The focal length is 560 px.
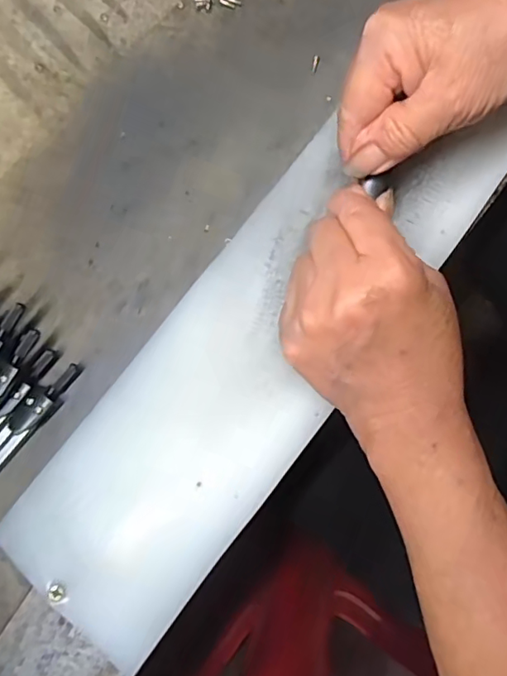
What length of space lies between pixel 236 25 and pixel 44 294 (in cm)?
18.5

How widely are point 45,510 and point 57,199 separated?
15.9cm

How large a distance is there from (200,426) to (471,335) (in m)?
0.255

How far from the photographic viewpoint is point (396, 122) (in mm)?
222

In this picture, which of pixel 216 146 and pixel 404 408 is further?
pixel 216 146

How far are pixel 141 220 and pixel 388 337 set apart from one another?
0.512ft

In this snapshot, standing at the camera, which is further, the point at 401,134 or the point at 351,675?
the point at 351,675

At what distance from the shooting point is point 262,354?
28.0 cm

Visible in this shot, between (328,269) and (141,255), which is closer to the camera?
(328,269)

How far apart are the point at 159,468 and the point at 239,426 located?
0.043 metres

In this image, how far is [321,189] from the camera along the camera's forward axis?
0.927 ft

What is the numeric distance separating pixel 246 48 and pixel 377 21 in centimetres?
12.0

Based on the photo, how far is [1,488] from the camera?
0.294m

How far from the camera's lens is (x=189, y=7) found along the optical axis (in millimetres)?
313

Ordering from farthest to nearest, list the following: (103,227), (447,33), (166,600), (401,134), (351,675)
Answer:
(351,675) → (103,227) → (166,600) → (401,134) → (447,33)

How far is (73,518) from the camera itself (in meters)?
0.287

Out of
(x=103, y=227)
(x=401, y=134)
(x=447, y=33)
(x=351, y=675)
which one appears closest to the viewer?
(x=447, y=33)

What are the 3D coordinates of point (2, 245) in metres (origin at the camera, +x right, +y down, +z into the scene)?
(-0.135, -0.053, 0.318)

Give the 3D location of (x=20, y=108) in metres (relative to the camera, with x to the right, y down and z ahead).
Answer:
(-0.132, -0.133, 0.323)

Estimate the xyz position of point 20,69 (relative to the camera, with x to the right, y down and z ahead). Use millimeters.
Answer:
(-134, -158, 325)

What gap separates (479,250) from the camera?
0.433m

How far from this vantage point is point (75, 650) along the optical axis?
0.289 meters

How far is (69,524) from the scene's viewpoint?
0.287 metres
